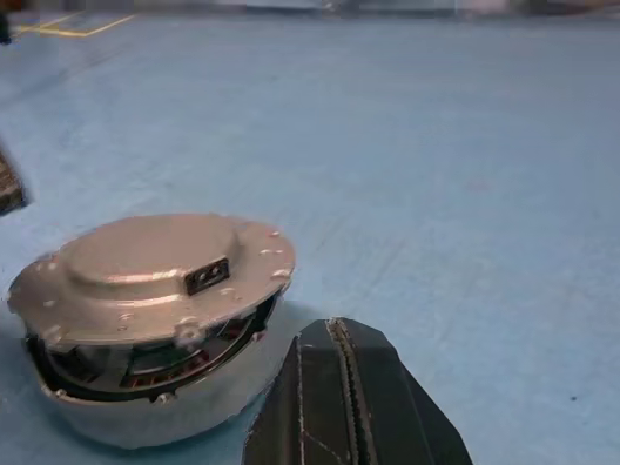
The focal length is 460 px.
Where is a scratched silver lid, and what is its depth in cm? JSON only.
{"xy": [149, 278], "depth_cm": 14.0}
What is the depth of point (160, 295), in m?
0.141
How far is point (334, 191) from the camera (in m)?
0.306
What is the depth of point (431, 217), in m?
0.273
